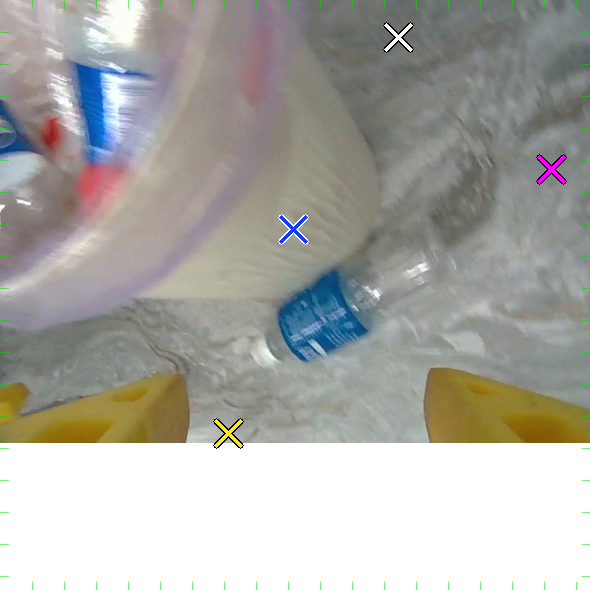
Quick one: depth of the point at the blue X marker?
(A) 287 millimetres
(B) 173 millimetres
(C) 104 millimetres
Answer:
A
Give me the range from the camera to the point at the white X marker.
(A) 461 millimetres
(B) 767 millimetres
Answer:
A
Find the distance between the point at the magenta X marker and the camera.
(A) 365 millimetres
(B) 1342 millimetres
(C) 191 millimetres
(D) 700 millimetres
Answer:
A
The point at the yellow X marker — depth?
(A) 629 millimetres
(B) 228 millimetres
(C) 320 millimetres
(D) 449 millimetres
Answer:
D
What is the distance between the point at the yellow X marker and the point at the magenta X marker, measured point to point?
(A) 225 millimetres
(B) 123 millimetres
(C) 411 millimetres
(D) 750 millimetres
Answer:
C
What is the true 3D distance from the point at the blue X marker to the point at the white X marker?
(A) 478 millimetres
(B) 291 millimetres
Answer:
B
